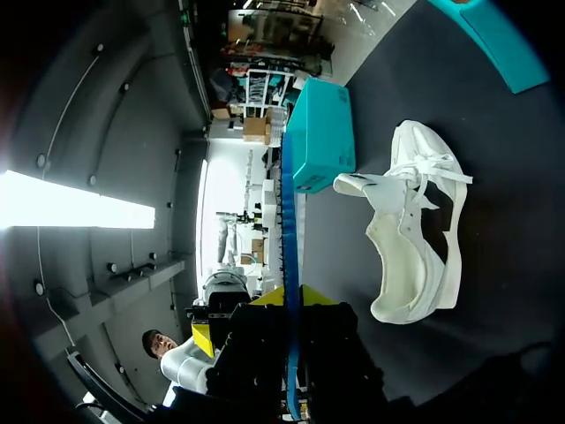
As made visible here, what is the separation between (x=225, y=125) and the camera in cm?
445.6

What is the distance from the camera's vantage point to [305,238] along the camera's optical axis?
91.4cm

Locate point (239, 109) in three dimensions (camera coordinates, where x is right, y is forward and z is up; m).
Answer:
(-1.347, 3.844, 2.625)

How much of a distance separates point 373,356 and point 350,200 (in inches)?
15.86

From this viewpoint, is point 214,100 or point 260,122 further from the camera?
point 214,100

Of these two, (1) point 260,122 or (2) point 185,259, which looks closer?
(1) point 260,122

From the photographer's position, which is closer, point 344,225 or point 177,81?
point 344,225

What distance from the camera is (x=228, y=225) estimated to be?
1.730 m

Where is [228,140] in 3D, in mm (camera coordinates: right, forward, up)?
(-1797, 4479, 2067)

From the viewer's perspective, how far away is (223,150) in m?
4.447

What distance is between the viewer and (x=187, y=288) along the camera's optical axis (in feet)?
13.799

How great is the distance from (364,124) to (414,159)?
0.279 m

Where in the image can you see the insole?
(289, 220)

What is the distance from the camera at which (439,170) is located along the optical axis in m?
0.159

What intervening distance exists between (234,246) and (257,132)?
172.5 cm

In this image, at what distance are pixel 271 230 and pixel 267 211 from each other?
353mm

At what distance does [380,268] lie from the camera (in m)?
0.344

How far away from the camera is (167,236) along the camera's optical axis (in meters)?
3.912
